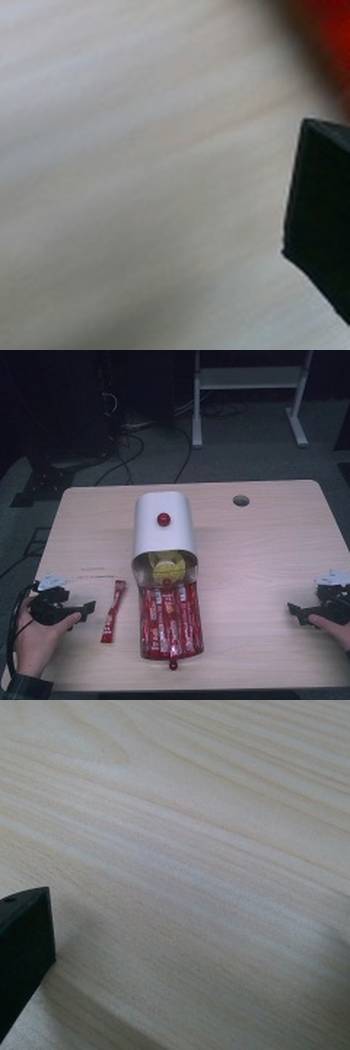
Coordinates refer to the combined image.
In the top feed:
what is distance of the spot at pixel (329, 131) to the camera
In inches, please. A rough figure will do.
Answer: about 4 inches
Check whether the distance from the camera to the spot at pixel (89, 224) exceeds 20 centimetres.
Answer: no
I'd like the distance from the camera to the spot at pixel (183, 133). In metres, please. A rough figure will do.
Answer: about 0.14 metres
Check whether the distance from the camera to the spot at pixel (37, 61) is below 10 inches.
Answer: yes
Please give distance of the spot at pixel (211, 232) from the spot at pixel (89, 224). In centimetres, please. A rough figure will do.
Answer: about 3 centimetres
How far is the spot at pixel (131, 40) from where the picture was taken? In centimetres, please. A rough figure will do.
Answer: about 15 centimetres
